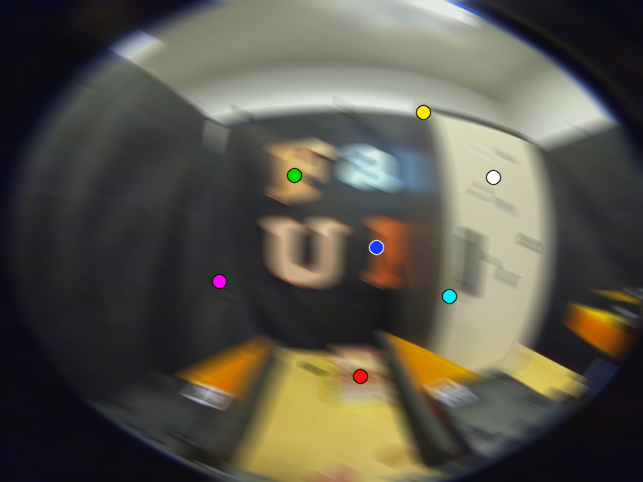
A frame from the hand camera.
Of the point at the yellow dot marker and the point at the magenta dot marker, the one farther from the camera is the point at the magenta dot marker.
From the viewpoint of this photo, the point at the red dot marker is 536 mm away.
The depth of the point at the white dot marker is 376 mm.
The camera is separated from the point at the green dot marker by 957 mm.
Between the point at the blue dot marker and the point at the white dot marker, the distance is 595 mm.
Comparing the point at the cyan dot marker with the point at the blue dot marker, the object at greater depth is the point at the blue dot marker.
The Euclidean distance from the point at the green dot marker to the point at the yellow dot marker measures 667 mm.
